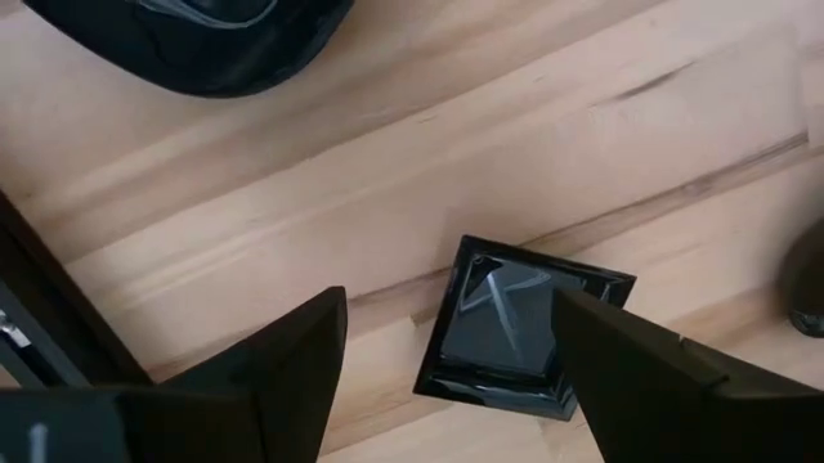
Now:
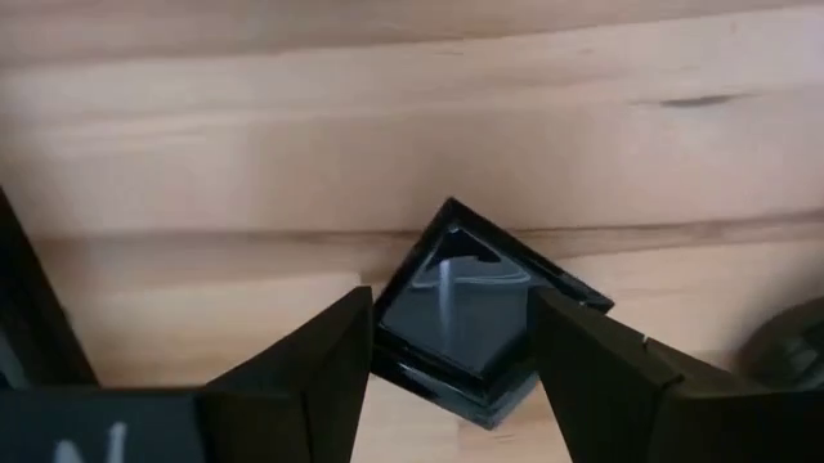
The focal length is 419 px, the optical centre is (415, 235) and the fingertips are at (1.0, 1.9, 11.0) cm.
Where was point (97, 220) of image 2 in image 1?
[193, 338]
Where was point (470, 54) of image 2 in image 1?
[443, 115]
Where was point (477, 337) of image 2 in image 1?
[532, 340]
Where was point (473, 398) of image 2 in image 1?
[548, 397]
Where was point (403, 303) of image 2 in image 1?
[456, 329]
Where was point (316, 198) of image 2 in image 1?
[358, 267]
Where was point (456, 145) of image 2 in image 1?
[457, 189]
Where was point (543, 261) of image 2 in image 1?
[562, 261]
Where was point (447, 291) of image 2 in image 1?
[501, 301]
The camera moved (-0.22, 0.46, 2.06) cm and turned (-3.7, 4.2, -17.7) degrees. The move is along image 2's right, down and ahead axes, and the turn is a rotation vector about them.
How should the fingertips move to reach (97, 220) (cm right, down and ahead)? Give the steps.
Match in image 1: (193, 338)
Lens distortion: small
Corrected for the turn = (193, 338) rotated by (3.7, -4.2, 17.7) degrees = (137, 235)
Disparity in x = 137 − 97 = 40 px
Pixels from centre = 137 − 415 = -278 px
Depth = (focal length × move right − pixels from centre × move ahead) / disparity = (419 × (-0.22) − (-278) × 2.06) / 40 = (-92.18 − (-572.68)) / 40 = 480.5 / 40 = 12.0 cm
Right of the camera ≈ -9.3 cm
Down from the camera ≈ -0.4 cm
From the fingertips = (right, down, depth) − fingertips = (-9.3, -0.4, 12.0) − (1.0, 1.9, 11.0) = (-10.3, -2.3, 1.0) cm
If I closed now, would that point be between the fingertips? no
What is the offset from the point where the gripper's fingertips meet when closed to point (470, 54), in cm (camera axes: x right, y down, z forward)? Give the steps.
Match in image 1: (443, 115)
Lens distortion: small
Corrected for the turn = (443, 115) rotated by (3.7, -4.2, 17.7) degrees = (453, 96)
Disparity in y = 96 − 54 = 42 px
Pixels from centre = 96 − 235 = -139 px
Depth = (focal length × move down − pixels from centre × move ahead) / disparity = (419 × 0.46 − (-139) × 2.06) / 42 = (192.74 − (-286.34)) / 42 = 479.08 / 42 = 11.4 cm
Right of the camera = (x − centre x) × depth / focal length = (470 − 415) × 11.4 / 419 = 1.5 cm
Down from the camera = (y − centre y) × depth / focal length = (54 − 235) × 11.4 / 419 = -4.9 cm
From the fingertips = (right, down, depth) − fingertips = (1.5, -4.9, 11.4) − (1.0, 1.9, 11.0) = (0.5, -6.8, 0.4) cm
If I closed now, would that point be between the fingertips? no
